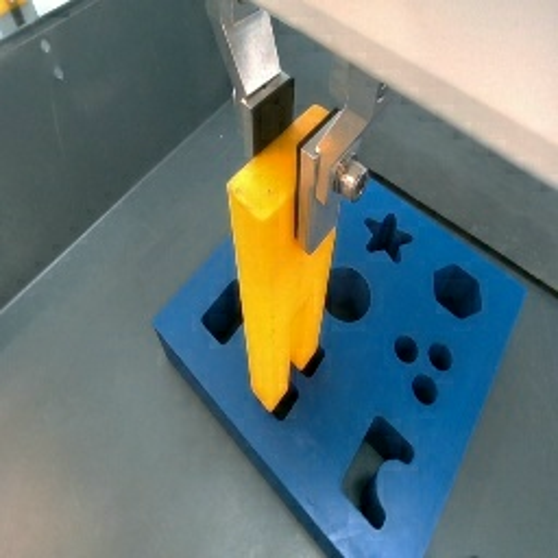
pixel (x=395, y=284) depth value: 12 in
pixel (x=149, y=434) distance from viewpoint: 11 in
lens-to-pixel (x=90, y=264) distance: 14 in
farther item, pixel (x=439, y=40) vs pixel (x=88, y=96): pixel (x=88, y=96)
depth of pixel (x=151, y=205): 16 in
pixel (x=66, y=356) depth: 13 in
